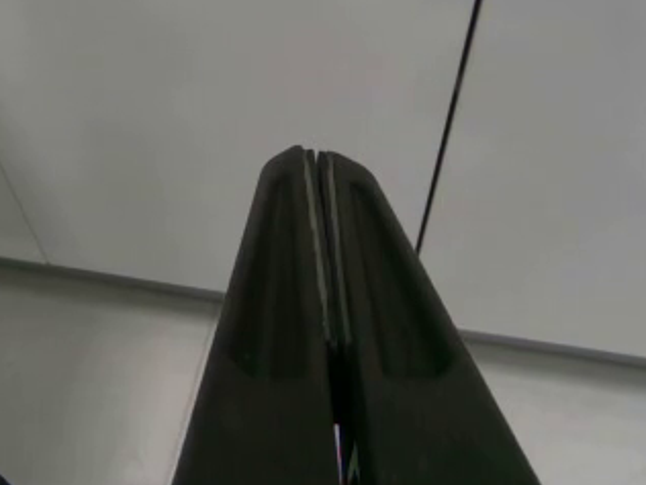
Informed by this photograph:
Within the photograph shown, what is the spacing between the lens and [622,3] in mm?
371

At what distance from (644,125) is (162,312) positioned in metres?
0.514

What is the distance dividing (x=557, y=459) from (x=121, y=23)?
0.549 m

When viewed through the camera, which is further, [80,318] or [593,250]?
[80,318]

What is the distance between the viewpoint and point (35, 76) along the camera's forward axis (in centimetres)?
48.1

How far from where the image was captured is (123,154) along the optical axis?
1.781 ft

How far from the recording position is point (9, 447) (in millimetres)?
656

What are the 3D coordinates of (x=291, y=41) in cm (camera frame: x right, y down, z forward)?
(-2.2, -13.2, 42.9)

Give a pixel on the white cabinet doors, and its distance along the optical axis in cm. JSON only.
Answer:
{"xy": [227, 29], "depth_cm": 42.5}

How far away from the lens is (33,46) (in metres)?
0.456

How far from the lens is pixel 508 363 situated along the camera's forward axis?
0.716 metres

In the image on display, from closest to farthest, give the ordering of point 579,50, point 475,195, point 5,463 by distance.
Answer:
point 579,50 → point 475,195 → point 5,463

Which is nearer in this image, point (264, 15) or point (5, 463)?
point (264, 15)

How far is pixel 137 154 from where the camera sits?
1.774 feet

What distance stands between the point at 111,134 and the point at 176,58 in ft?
0.358

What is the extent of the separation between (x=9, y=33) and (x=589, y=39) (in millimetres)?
384

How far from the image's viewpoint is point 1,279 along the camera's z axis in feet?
2.488

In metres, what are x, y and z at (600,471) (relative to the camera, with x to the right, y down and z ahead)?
(0.253, 0.210, 0.659)
